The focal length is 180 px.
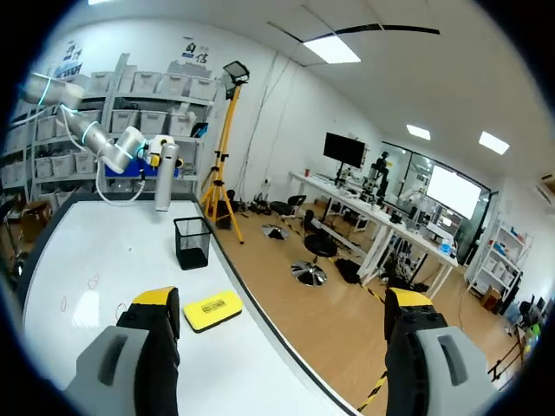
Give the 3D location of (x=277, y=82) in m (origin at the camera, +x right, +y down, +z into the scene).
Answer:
(-0.070, -2.099, 2.426)

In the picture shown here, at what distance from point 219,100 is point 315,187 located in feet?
5.59

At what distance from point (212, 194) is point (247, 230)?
0.61 metres

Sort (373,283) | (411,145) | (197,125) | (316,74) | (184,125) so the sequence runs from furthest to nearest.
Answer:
(411,145)
(316,74)
(373,283)
(197,125)
(184,125)

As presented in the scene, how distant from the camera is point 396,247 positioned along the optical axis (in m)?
2.37

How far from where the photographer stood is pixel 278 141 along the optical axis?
2.94m

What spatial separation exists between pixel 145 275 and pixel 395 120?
16.391 feet

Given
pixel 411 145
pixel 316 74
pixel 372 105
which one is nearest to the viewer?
pixel 316 74

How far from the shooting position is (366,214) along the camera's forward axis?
1695 mm

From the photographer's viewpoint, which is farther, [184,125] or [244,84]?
[244,84]

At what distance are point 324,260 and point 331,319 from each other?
0.87 metres

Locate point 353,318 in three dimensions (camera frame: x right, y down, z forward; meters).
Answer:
(0.599, 0.895, 1.269)

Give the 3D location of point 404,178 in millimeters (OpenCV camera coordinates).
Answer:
(3771, -1055, 4663)

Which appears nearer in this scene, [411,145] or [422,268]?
[422,268]

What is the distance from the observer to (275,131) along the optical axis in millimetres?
2813

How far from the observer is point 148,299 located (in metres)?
0.07

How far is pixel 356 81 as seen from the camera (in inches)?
98.28

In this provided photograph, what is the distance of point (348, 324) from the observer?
1.20 meters

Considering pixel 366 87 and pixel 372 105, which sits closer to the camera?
pixel 366 87

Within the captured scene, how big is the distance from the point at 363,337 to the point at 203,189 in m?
2.53

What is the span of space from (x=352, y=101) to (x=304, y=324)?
4435 mm

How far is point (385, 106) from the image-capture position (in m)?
2.98

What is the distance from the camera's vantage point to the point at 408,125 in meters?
3.22
